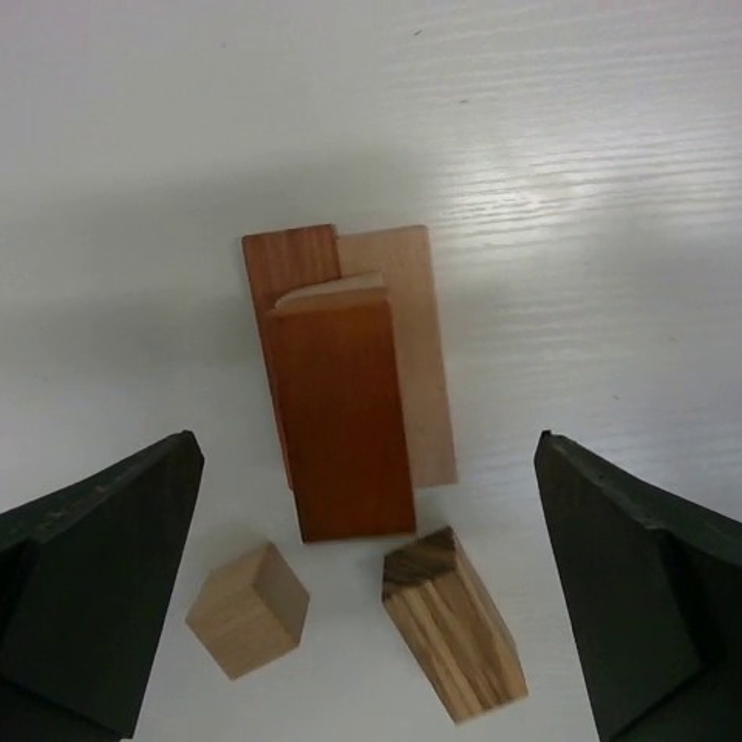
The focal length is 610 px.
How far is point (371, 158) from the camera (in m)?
0.20
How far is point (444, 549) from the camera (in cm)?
21.9
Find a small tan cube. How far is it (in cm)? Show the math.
Position in the image: (248, 617)
Endpoints: (204, 644), (296, 580)
Apparent size = sqrt((296 - 204)**2 + (644 - 580)**2) = 112 px
True size ~ 3.9 cm
Depth = focal length * true size / apparent size = 610 * 3.9 / 112 = 21.2 cm
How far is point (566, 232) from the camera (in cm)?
20.5
